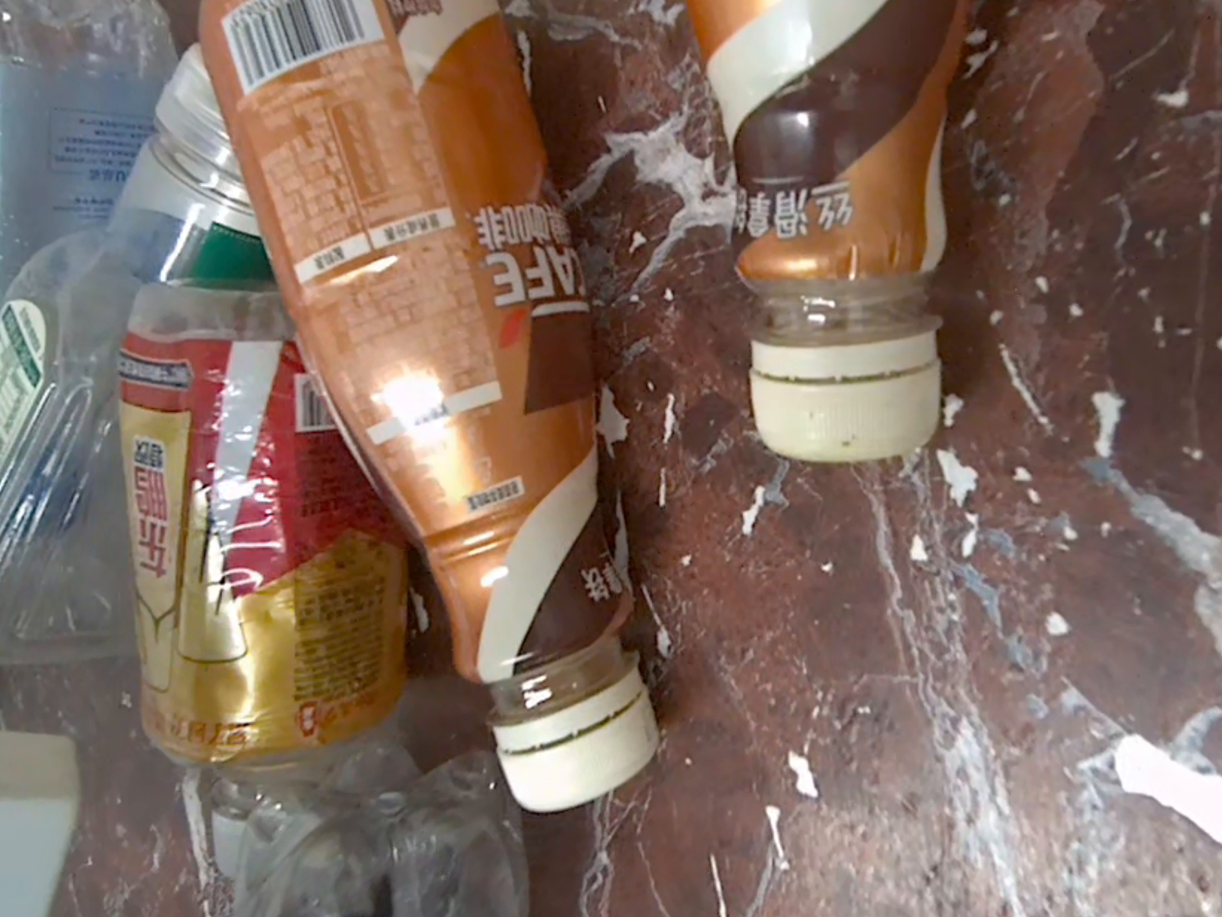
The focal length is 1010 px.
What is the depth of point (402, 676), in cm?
25.3
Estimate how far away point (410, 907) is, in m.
0.213
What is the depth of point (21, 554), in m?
0.259
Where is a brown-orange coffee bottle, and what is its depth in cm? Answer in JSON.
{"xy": [353, 33], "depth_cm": 18.3}
